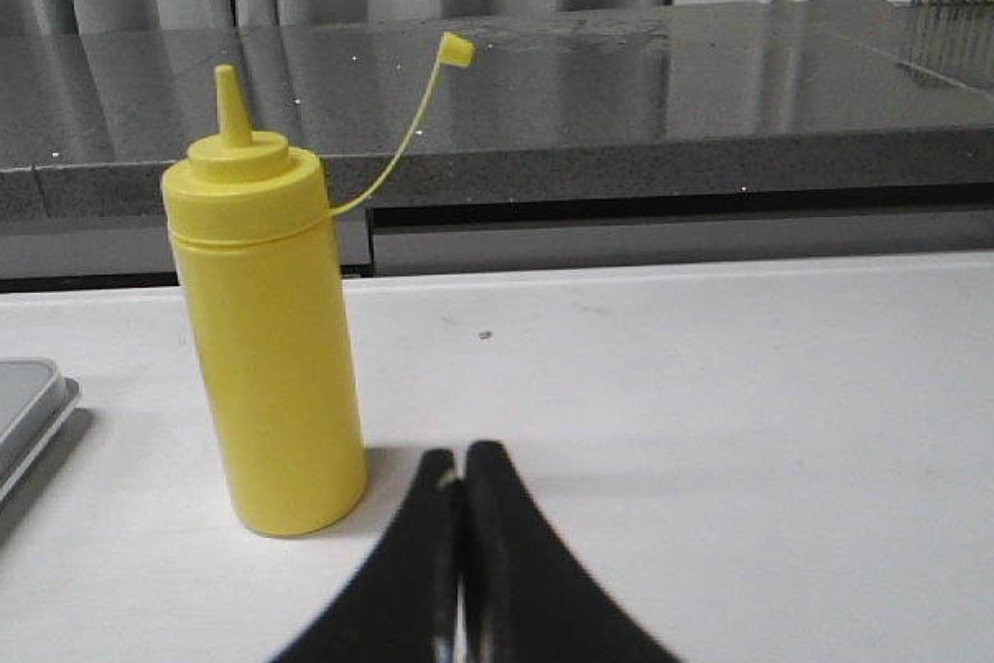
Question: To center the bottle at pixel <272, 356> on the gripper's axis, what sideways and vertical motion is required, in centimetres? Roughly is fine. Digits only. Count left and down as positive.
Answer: 8, 7

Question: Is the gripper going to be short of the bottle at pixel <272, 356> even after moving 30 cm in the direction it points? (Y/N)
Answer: N

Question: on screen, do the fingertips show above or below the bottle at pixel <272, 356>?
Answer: below

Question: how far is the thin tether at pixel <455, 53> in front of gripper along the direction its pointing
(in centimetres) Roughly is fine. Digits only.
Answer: 20

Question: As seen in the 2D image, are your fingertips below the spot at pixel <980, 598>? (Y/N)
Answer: N

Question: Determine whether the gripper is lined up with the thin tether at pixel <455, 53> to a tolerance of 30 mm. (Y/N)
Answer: N

